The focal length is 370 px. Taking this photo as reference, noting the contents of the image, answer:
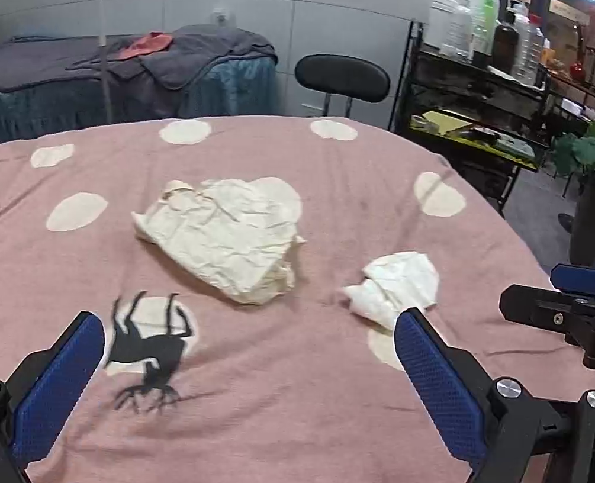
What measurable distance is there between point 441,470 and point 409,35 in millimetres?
1251

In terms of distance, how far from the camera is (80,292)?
24.5 centimetres

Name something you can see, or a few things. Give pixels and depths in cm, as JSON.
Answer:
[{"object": "pink dotted blanket", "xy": [13, 264], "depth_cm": 25.5}, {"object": "large crumpled cream paper", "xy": [220, 240], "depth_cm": 27.0}, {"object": "smaller crumpled white tissue", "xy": [395, 287], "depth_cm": 30.3}]

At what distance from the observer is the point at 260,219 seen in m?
0.306

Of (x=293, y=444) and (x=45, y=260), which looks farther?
(x=45, y=260)

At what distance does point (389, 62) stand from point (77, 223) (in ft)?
3.945

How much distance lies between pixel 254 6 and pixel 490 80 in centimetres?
94.0

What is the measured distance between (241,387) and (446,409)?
0.142 metres

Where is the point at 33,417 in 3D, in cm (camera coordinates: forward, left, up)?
(5.8, 5.7, -4.1)

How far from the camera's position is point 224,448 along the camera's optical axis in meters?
0.167

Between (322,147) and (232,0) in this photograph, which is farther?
(232,0)

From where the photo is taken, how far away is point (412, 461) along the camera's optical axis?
0.547 feet

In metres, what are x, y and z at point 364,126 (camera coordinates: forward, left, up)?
(0.518, -0.103, 0.168)

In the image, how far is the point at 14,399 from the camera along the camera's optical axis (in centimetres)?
5.8

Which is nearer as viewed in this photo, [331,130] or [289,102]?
[331,130]

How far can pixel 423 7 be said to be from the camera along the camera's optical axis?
1016 mm

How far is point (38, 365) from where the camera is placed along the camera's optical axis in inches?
2.77

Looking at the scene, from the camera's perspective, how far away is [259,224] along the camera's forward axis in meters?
0.300
